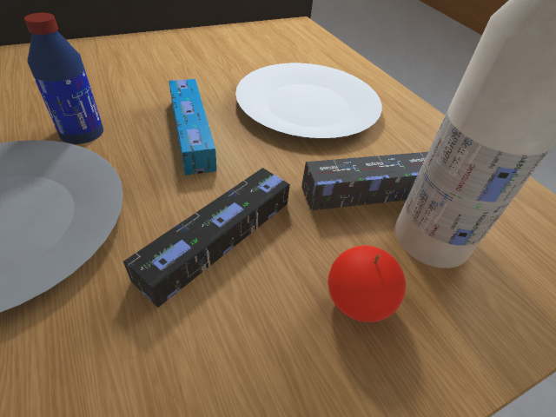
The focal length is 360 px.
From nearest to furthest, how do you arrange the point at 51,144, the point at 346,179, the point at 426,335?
the point at 426,335 → the point at 346,179 → the point at 51,144

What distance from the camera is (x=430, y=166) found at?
0.349 meters

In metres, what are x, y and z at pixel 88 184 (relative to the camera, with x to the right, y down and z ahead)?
(-0.226, -0.028, 0.433)

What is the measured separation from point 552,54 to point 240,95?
43.3 centimetres

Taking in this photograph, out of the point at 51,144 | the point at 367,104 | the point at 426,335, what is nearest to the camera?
the point at 426,335

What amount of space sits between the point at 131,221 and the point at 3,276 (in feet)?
0.412

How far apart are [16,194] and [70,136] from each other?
10.8 centimetres

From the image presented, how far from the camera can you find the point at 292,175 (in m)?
0.488

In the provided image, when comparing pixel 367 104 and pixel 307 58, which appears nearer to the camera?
pixel 367 104

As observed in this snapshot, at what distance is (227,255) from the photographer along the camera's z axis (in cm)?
38.9

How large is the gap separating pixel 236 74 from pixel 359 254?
19.00 inches

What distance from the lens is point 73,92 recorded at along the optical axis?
0.453 meters

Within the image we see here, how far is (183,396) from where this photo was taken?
11.42 inches

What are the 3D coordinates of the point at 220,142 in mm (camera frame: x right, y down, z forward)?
(-84, -95, 527)

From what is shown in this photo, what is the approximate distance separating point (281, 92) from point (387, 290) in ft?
1.426

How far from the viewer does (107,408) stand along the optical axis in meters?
0.280

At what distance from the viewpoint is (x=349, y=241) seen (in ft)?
1.363

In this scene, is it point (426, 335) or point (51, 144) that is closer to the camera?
point (426, 335)

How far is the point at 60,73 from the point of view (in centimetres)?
43.2

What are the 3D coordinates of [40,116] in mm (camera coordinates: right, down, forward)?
(-352, -136, 538)

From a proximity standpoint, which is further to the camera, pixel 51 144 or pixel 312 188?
pixel 51 144

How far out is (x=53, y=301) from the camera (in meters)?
0.338

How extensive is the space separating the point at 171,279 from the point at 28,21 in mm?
331
